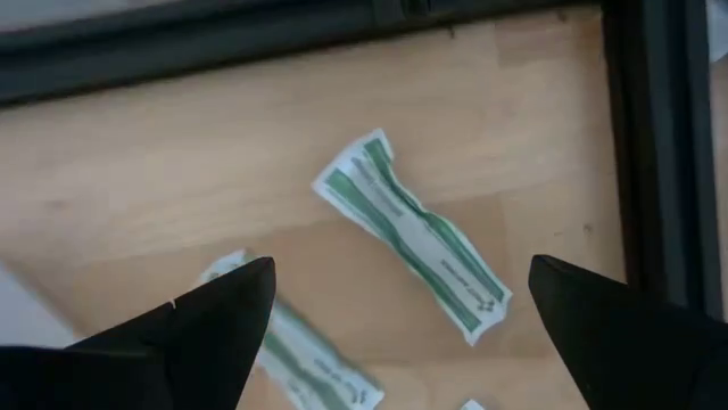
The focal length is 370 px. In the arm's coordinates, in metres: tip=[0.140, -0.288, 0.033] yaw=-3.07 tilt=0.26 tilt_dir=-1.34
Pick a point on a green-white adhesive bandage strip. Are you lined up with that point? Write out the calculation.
Green-white adhesive bandage strip: pixel (357, 183)
Where the gripper would land: (396, 244)
Gap right in the image ≈ -0.015 m
Gap up in the image ≈ 0.023 m
Image right, in the arm's axes = (cos(yaw), sin(yaw)) = (cos(-3.07), sin(-3.07)) = (-0.997, -0.072)
Image up, in the arm's axes = (-sin(yaw), cos(yaw)) = (0.072, -0.997)
Move = gap right × image right + gap up × image up = -0.015 × (-0.997, -0.072) + 0.023 × (0.072, -0.997) = (0.017, -0.022) m
New position = tip + move = (0.140, -0.288) + (0.017, -0.022) = (0.157, -0.310) m
Length of the move = √(0.017² + (-0.022)²) = 0.028 m
Lined up (within 0.02 m)? 0.028 ≥ 0.02, so no
